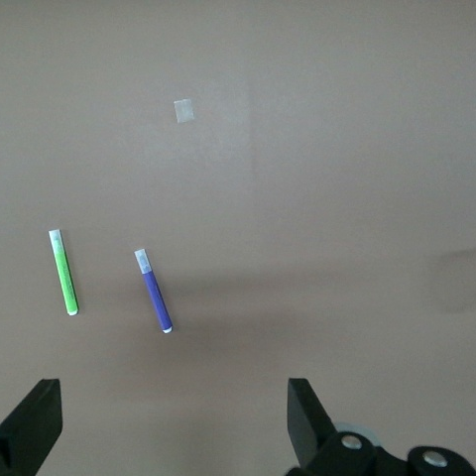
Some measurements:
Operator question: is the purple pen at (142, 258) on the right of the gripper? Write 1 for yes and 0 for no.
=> 0
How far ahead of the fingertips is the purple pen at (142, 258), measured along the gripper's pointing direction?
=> Approx. 407 mm.
